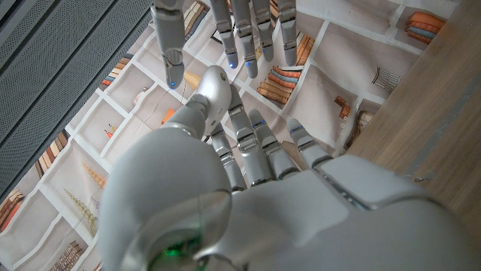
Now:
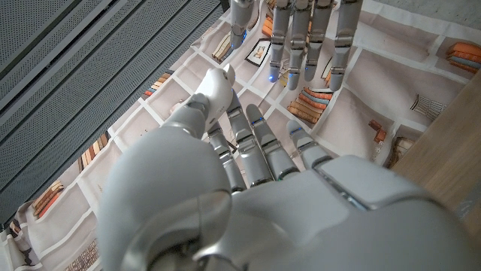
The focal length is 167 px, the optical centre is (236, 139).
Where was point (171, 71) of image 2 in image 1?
[130, 55]
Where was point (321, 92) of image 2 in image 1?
[290, 70]
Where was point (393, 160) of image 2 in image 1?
[355, 134]
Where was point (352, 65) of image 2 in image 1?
[320, 39]
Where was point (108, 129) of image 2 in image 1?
[66, 127]
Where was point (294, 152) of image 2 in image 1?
hidden
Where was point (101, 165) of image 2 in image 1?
[64, 168]
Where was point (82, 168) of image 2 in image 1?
[42, 173]
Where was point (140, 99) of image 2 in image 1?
[98, 90]
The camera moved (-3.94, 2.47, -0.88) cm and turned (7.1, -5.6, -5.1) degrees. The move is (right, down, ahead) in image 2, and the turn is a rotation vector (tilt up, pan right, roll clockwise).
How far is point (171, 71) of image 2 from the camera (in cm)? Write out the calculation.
In image 1: (130, 55)
Lens distortion: small, but non-square pixels can throw off triangulation
Estimated depth ≈ 75.4 cm
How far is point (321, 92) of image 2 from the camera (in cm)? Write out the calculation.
In image 1: (290, 70)
Lens distortion: small, but non-square pixels can throw off triangulation
Estimated depth ≈ 59.8 cm
